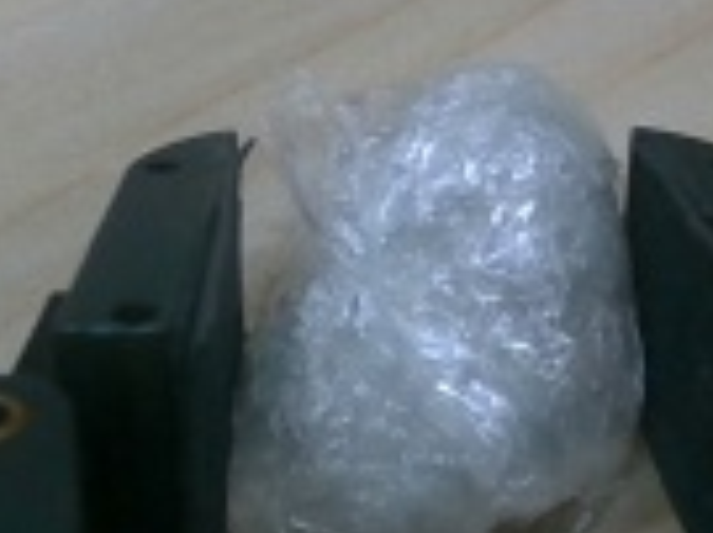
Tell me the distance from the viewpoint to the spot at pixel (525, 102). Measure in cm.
9.2 cm.
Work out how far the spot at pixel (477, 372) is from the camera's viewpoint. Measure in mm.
84 mm from the camera.
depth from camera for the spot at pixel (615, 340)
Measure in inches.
Somewhere near 3.5 in.
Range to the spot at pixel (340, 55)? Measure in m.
The camera is 0.130 m from the spot at pixel (340, 55).
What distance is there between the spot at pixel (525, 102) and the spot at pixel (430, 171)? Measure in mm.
approx 10 mm
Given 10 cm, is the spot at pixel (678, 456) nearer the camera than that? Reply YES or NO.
YES.
